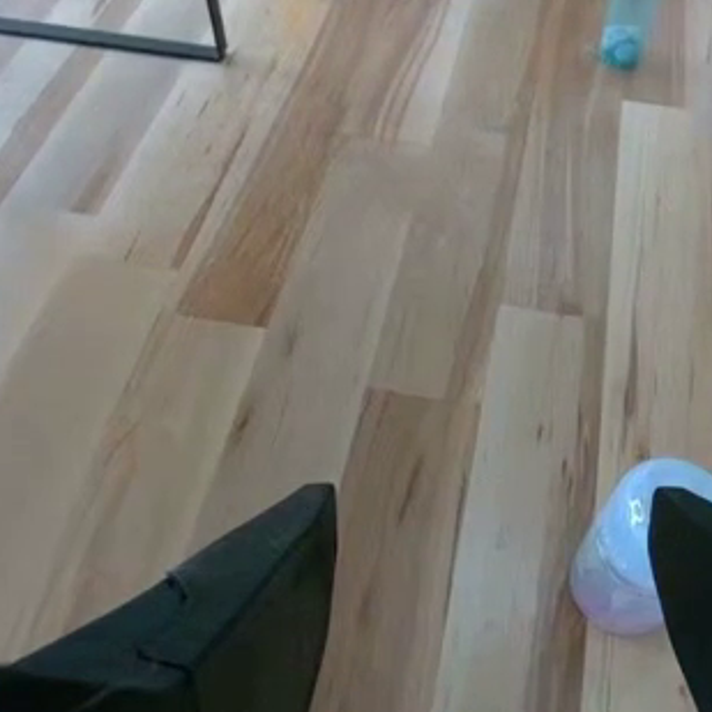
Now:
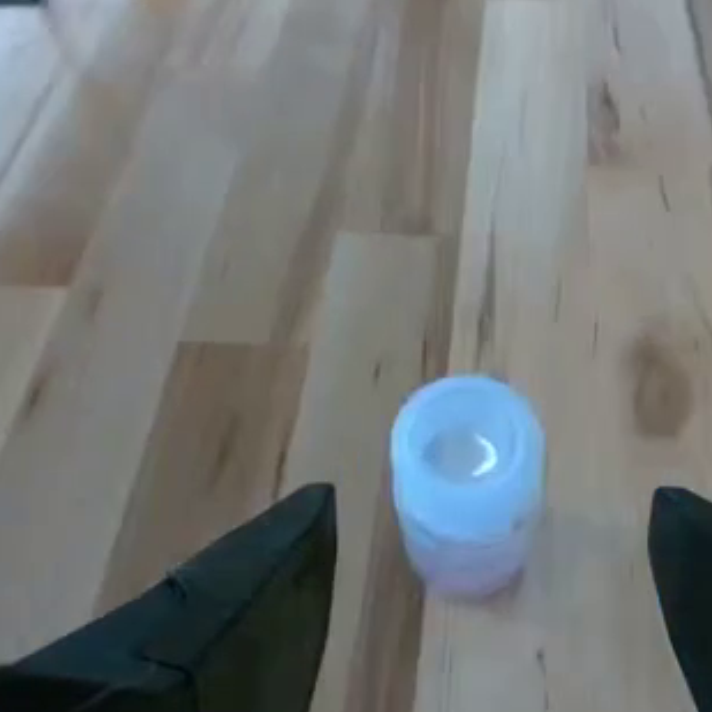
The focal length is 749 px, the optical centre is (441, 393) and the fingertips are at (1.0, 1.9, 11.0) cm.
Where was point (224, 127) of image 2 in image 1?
[395, 196]
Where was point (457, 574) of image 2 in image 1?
[617, 612]
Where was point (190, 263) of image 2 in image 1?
[372, 318]
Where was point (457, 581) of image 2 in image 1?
[617, 618]
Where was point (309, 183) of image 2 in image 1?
[473, 256]
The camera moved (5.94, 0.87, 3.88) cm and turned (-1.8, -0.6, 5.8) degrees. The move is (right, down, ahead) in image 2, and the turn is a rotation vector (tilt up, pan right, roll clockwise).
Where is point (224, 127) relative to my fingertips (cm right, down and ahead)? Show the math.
In image 1: (395, 196)
Lens distortion: small
Without the rotation = (395, 196) rotated by (1.8, 0.6, -5.8) degrees = (381, 176)
Parallax in x = 381 - 224 = 157 px
Pixels from centre = 381 - 441 = -60 px
Depth = (focal length * move right - pixels from centre * move ahead) / parallax = (749 * 5.94 - (-60) * 3.88) / 157 = (4449.06 - (-232.8)) / 157 = 4681.86 / 157 = 29.8 cm
Right of the camera = (x - centre x) * depth / focal length = (224 - 441) * 29.8 / 749 = -8.6 cm
Down from the camera = (y - centre y) * depth / focal length = (127 - 393) * 29.8 / 749 = -10.6 cm
From the fingertips = (right, down, depth) - fingertips = (-8.6, -10.6, 29.8) - (1.0, 1.9, 11.0) = (-9.6, -12.5, 18.8) cm
Between the fingers? no
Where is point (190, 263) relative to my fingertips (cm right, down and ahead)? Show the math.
In image 1: (372, 318)
Lens distortion: small
Without the rotation = (372, 318) rotated by (1.8, 0.6, -5.8) degrees = (371, 301)
Parallax in x = 371 - 190 = 181 px
Pixels from centre = 371 - 441 = -70 px
Depth = (focal length * move right - pixels from centre * move ahead) / parallax = (749 * 5.94 - (-70) * 3.88) / 181 = (4449.06 - (-271.6)) / 181 = 4720.66 / 181 = 26.1 cm
Right of the camera = (x - centre x) * depth / focal length = (190 - 441) * 26.1 / 749 = -8.7 cm
Down from the camera = (y - centre y) * depth / focal length = (263 - 393) * 26.1 / 749 = -4.5 cm
From the fingertips = (right, down, depth) - fingertips = (-8.7, -4.5, 26.1) - (1.0, 1.9, 11.0) = (-9.7, -6.4, 15.1) cm
Between the fingers? no
